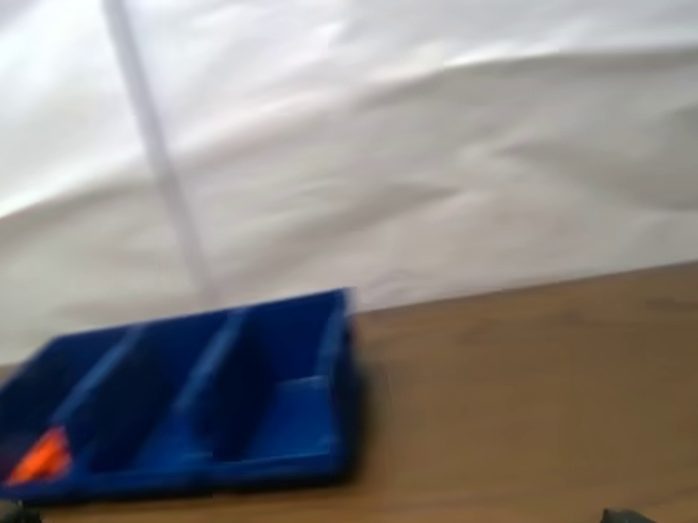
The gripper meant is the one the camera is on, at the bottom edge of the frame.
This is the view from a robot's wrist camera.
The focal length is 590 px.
How far does the arm still need to advance before the fingertips are even with the blue tray at (202, 403), in mm? Answer in JSON. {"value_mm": 260}
Identify whether the blue tray at (202, 403) is left or right of the gripper in the image. Answer in JSON. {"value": "left"}
